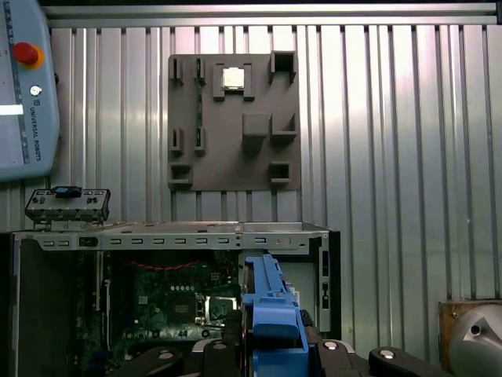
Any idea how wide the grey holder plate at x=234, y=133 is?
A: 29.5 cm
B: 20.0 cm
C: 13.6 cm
B: 20.0 cm
